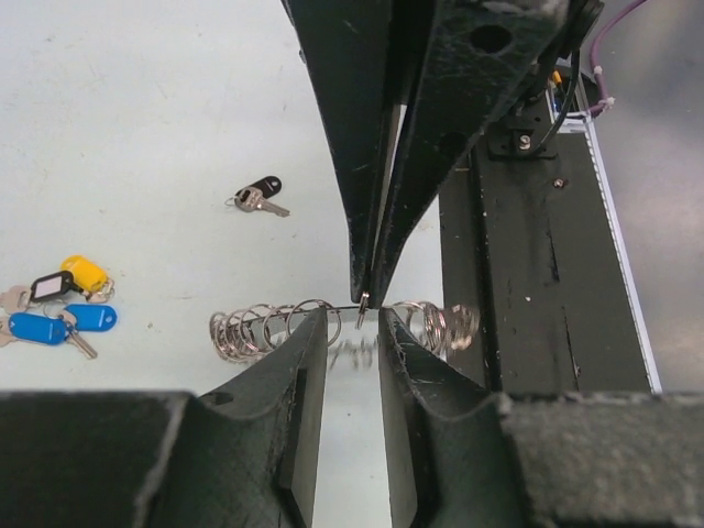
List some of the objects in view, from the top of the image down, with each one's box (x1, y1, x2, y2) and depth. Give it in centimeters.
key with black tag: [226, 176, 283, 206], 41.8 cm
silver key: [234, 187, 290, 217], 40.8 cm
yellow key tag: [61, 255, 109, 293], 36.9 cm
key with black tag: [30, 271, 78, 302], 36.0 cm
silver key: [0, 286, 31, 315], 36.4 cm
blue key tag: [64, 304, 118, 332], 35.4 cm
silver key: [58, 310, 98, 360], 35.0 cm
blue key tag: [9, 312, 67, 345], 34.6 cm
silver key: [0, 317, 16, 348], 35.2 cm

